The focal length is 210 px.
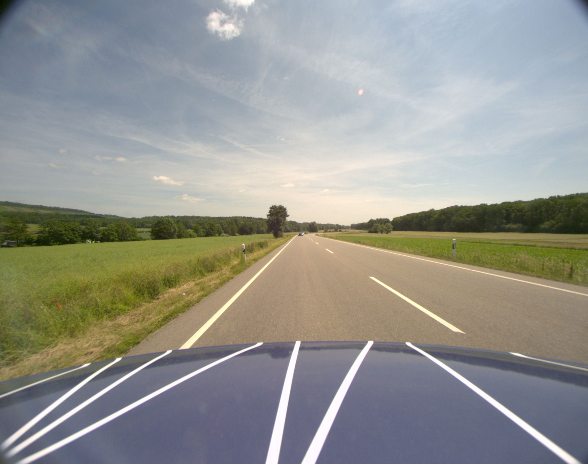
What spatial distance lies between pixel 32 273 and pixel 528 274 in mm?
19953

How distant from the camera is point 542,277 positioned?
25.0ft

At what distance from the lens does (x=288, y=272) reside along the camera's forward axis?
8975 millimetres

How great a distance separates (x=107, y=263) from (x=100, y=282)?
20.4 feet

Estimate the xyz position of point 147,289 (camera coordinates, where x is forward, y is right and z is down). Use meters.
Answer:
(6.42, -4.30, 1.70)

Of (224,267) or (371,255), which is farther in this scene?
(371,255)

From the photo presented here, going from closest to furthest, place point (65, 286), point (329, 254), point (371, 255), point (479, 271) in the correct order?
point (65, 286)
point (479, 271)
point (371, 255)
point (329, 254)

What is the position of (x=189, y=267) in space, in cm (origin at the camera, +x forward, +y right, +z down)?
(1065, -510, 172)

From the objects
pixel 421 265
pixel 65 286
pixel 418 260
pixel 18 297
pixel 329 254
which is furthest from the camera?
pixel 329 254

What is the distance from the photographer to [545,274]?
308 inches

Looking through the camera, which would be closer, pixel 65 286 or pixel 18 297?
pixel 18 297

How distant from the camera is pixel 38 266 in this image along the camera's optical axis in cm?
1182

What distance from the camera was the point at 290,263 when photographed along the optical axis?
11.2m

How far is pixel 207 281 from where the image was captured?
341 inches

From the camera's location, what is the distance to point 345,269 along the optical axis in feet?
29.5

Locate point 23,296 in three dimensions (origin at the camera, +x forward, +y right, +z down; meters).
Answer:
(5.42, -6.64, 1.59)

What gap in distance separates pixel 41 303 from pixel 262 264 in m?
7.41

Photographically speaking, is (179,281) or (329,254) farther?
(329,254)

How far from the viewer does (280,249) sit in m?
19.8

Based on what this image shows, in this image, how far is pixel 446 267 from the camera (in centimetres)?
902

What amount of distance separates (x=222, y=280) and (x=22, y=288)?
17.3 ft

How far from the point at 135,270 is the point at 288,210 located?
55688mm

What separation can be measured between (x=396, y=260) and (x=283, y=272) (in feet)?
20.5
